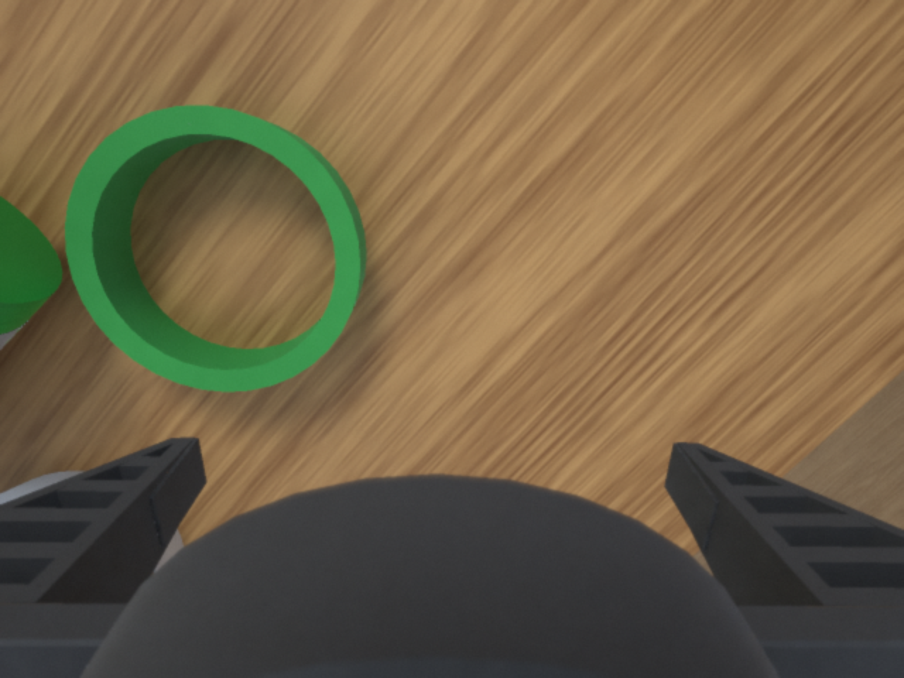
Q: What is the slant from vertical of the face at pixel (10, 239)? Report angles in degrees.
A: 0 deg.
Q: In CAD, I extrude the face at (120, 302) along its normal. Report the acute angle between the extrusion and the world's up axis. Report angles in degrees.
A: 89 deg.
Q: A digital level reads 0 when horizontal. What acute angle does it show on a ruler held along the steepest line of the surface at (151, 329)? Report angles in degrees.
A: 90 deg.
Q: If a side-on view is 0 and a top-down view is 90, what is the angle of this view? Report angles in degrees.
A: 73 deg.
